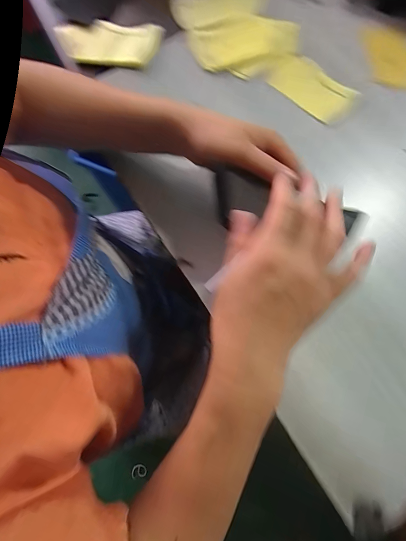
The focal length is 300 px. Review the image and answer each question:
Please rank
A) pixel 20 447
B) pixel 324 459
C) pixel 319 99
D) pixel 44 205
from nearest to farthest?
pixel 20 447 < pixel 44 205 < pixel 324 459 < pixel 319 99

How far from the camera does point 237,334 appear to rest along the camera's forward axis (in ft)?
0.70

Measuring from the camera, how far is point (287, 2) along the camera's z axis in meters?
0.47

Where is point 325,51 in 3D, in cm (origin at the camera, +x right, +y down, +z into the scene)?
(17.4, -31.2, 43.3)

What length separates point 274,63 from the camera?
0.44 metres

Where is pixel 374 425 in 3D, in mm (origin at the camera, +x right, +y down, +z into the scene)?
(178, 160, 315)

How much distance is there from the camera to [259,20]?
1.462 feet

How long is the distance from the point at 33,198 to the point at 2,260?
0.07m

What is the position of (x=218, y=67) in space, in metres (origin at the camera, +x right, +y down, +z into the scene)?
(0.022, -0.288, 0.431)

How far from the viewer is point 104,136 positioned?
345mm

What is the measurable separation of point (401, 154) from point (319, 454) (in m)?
0.37

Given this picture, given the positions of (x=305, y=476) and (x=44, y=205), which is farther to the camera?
(x=305, y=476)

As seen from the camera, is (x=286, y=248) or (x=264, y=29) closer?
(x=286, y=248)

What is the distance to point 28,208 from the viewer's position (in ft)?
0.85

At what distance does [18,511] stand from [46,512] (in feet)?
0.06

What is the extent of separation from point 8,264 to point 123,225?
0.35 m

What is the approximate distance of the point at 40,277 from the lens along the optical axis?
0.774ft

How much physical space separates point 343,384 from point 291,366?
5.9 cm

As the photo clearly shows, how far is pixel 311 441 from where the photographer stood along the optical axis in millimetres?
313

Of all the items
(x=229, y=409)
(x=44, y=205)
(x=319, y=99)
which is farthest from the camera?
(x=319, y=99)

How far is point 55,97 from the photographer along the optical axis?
1.078ft

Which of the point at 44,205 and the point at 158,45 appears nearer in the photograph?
the point at 44,205

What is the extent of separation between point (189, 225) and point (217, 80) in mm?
232
